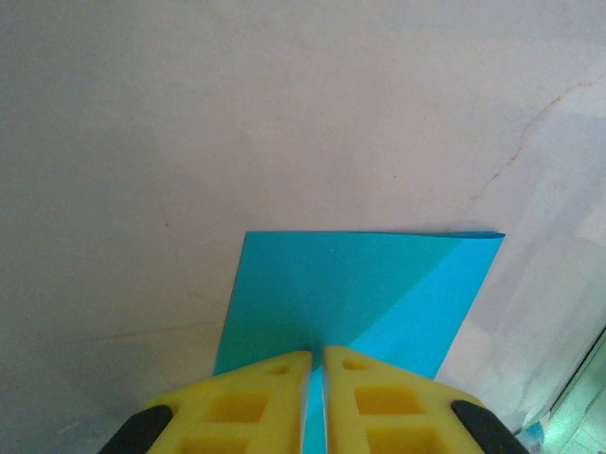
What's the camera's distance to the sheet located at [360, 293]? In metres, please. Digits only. 0.093
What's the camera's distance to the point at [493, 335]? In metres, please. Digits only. 0.175
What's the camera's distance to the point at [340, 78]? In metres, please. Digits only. 0.062
